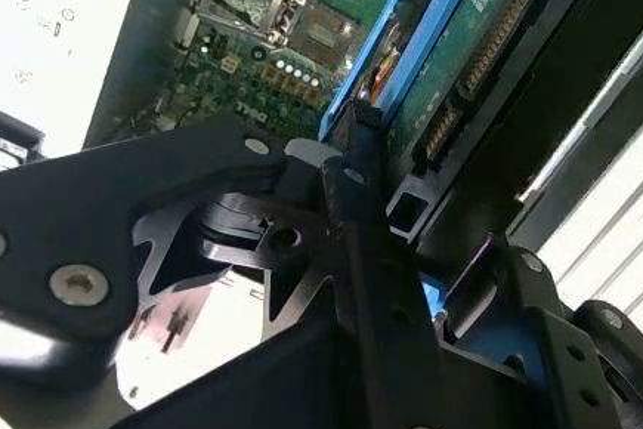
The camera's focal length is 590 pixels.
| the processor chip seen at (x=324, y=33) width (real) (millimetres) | 43 |
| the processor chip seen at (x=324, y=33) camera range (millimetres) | 442 |
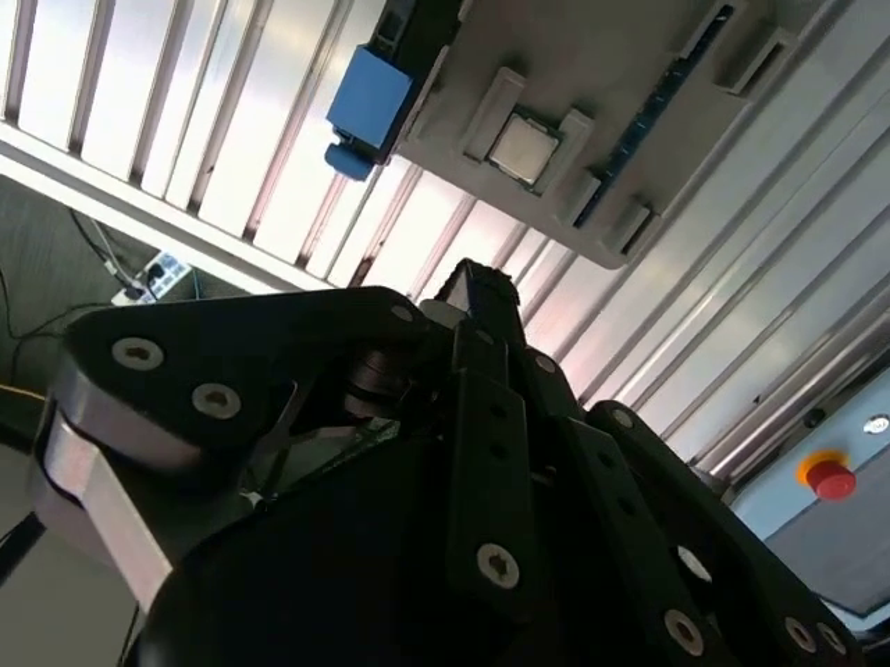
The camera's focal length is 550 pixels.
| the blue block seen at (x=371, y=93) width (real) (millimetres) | 20 |
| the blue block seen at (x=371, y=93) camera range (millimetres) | 184 |
